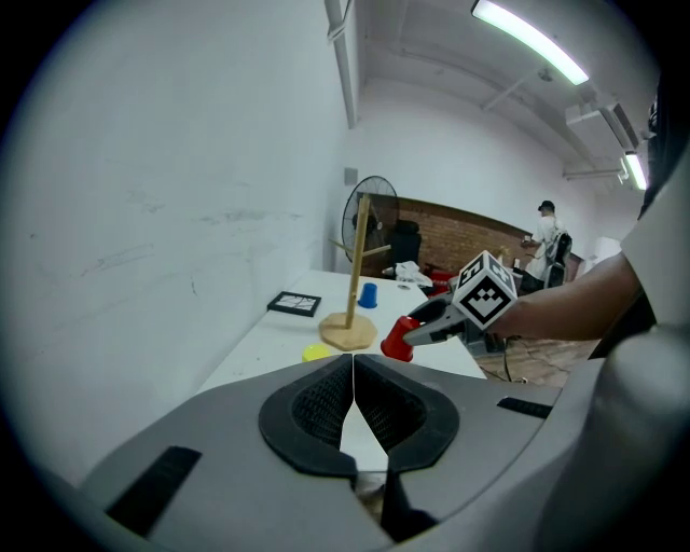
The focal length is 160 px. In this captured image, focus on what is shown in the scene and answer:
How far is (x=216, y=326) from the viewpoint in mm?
270

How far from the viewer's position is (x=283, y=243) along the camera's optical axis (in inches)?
21.49

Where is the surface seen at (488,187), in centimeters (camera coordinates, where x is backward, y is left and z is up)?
(-166.1, -193.5, 122.0)

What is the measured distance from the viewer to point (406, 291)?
0.761 meters

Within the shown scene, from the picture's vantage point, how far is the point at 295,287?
667mm

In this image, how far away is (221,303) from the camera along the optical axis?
286 millimetres

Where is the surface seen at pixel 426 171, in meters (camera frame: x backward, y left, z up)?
(-1.702, -0.966, 1.281)

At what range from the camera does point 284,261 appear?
57.6cm

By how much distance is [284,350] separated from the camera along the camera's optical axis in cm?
34.0

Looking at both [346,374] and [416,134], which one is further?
[416,134]

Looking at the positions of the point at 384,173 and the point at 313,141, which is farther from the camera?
the point at 384,173

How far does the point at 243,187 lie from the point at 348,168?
5.590 ft

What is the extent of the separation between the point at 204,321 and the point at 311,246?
0.690 m

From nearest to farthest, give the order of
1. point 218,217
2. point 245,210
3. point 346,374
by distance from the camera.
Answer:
point 346,374
point 218,217
point 245,210

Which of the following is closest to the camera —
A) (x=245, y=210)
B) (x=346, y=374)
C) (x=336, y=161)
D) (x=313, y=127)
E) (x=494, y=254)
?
(x=346, y=374)

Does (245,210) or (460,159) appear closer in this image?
(245,210)

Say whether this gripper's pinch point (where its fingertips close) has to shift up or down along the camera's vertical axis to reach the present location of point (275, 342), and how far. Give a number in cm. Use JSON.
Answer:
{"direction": "down", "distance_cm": 10.8}

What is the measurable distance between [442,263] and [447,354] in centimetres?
220.1

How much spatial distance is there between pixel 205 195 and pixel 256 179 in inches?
6.37

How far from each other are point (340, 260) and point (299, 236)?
1346 millimetres

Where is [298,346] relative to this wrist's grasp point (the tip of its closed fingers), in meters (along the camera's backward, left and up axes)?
(-0.252, 0.127, -0.116)

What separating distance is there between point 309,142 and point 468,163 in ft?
7.226

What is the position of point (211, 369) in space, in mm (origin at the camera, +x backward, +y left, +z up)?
(-244, 273, -188)

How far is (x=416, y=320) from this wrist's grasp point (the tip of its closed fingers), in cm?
24.3

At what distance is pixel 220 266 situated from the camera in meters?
0.276

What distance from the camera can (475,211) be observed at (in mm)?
1799

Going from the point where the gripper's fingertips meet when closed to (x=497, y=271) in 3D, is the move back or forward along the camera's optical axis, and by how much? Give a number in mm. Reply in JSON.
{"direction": "forward", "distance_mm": 64}
